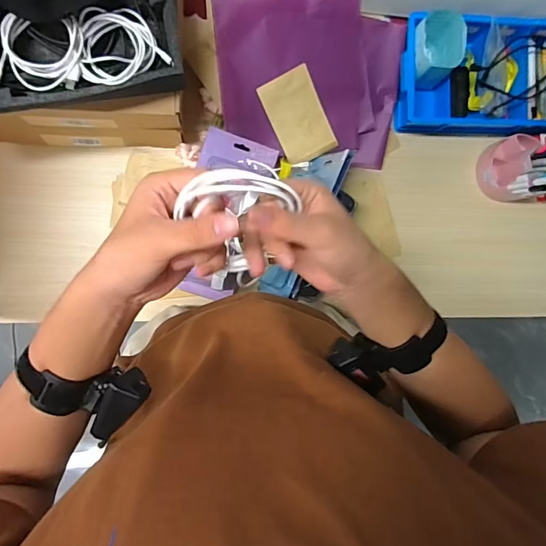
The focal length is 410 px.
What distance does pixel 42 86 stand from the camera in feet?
1.85

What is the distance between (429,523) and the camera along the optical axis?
0.23m

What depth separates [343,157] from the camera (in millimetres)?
705

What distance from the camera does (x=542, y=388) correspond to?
170.1 cm

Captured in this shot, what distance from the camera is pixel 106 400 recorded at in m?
0.35

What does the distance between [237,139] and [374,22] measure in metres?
0.32

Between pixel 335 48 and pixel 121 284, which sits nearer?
pixel 121 284

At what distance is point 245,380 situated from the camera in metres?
0.37

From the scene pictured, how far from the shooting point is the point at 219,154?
72.2 centimetres

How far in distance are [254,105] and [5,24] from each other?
1.265 feet

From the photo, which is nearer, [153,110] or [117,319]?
[117,319]

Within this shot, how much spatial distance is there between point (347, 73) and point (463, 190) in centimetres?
35.5

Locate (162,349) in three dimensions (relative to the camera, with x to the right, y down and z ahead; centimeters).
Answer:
(-12.7, 8.8, 47.3)

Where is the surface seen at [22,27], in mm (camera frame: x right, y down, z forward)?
(-331, -325, 541)

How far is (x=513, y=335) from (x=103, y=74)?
5.297ft

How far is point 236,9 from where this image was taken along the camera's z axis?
0.68 meters

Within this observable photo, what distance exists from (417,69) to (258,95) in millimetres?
291

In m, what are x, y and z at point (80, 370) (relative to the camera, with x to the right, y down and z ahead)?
(-0.160, 0.081, 0.340)

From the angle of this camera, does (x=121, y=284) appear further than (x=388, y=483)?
Yes

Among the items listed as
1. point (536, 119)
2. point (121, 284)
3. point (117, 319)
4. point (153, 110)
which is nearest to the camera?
point (121, 284)

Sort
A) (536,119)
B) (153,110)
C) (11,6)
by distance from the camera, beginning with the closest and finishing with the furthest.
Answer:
(11,6) < (153,110) < (536,119)

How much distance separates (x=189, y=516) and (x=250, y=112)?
26.65 inches

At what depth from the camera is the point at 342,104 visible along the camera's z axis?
0.77 meters
